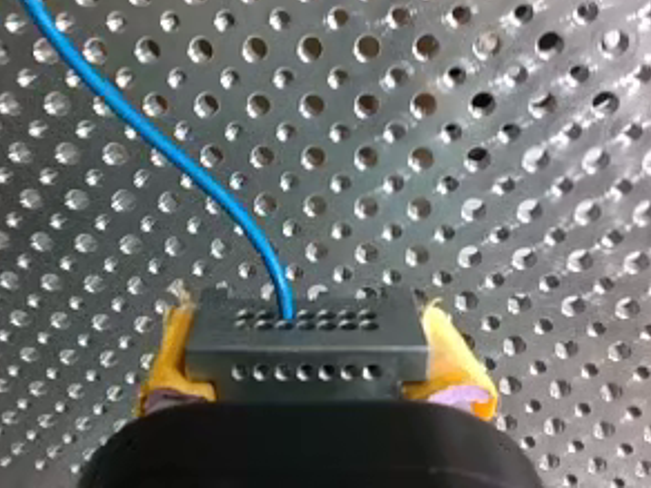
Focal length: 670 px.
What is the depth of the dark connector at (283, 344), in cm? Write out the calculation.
Physical size ≈ 4.2 cm
Opposite edges: (186, 344), (426, 344)
Size in the image = 426 - 186 = 240 px
Distance = focal length × physical size / size in the image = 670 × 4.2 / 240 = 11.7 cm
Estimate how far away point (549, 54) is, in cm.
23.2
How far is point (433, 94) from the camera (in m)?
0.245
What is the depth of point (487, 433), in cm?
8.8
